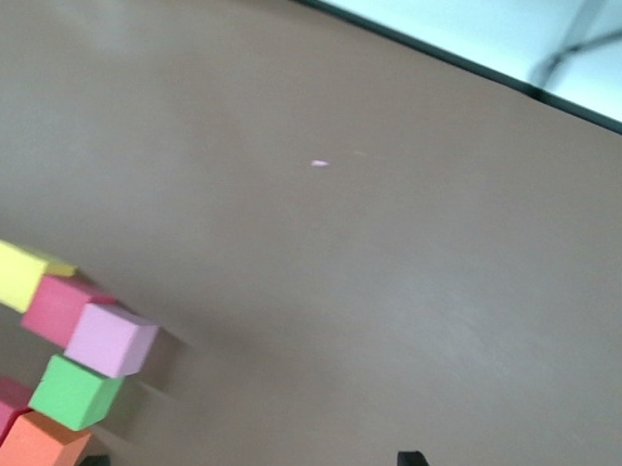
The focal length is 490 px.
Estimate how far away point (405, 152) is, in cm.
52.7
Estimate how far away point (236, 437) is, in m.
0.532
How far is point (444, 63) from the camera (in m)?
0.527
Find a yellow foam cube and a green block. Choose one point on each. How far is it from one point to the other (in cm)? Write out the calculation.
Yellow foam cube: pixel (13, 271), depth ≈ 50.4 cm
Green block: pixel (77, 396), depth ≈ 49.0 cm
Offset across the image ≈ 14.7 cm
Depth offset = 50.4 - 49.0 = 1.4 cm
Distance = √(offset across the image² + depth offset²) = √(14.7² + 1.4²) = 14.8 cm
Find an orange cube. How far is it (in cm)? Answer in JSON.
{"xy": [38, 455], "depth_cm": 49.2}
